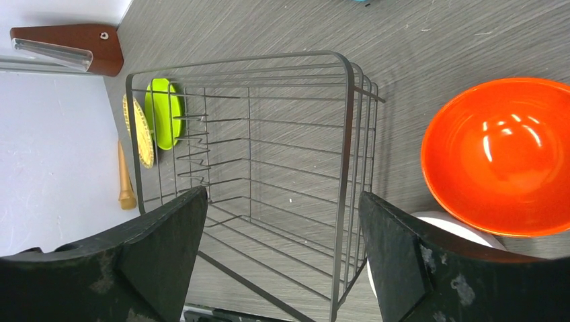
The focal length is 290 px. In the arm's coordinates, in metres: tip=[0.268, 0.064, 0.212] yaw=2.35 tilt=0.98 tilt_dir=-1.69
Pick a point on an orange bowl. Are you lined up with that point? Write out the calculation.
Orange bowl: at (511, 154)
Going straight down, the gripper lands at: (417, 154)
Gap right in the picture: about 0.078 m
Gap up in the picture: about 0.011 m
Picture right, in the arm's axes = (cos(yaw), sin(yaw)) = (cos(2.35), sin(2.35)) = (-0.703, 0.711)
Picture up, in the arm's axes = (-sin(yaw), cos(yaw)) = (-0.711, -0.703)
Move = gap right * picture right + gap up * picture up = 0.078 * (-0.703, 0.711) + 0.011 * (-0.711, -0.703) = (-0.063, 0.048) m
New position = tip + move = (0.268, 0.064) + (-0.063, 0.048) = (0.205, 0.112) m
Length of the move = sqrt((-0.063)^2 + 0.048^2) = 0.079 m
Lined up (within 0.02 m)? 0.079 >= 0.02, so no
